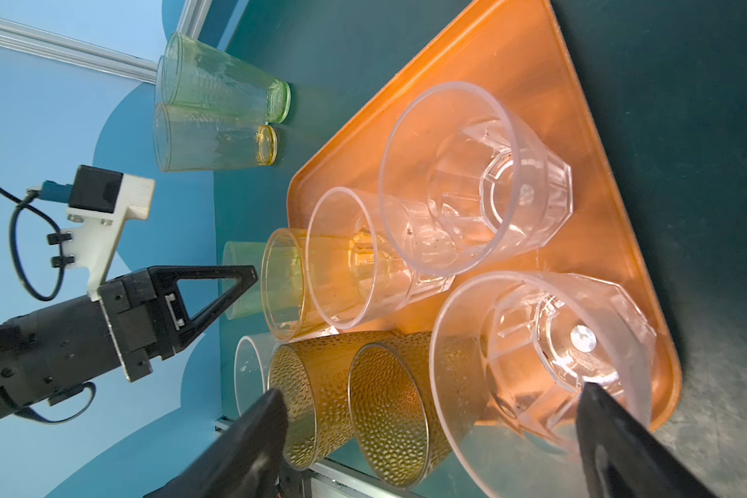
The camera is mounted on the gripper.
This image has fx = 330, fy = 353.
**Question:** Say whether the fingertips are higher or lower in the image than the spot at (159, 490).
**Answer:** higher

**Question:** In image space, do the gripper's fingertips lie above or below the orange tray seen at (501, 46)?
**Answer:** below

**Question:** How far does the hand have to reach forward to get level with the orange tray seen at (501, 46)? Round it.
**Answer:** about 20cm

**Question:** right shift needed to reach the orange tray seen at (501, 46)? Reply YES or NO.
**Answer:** YES

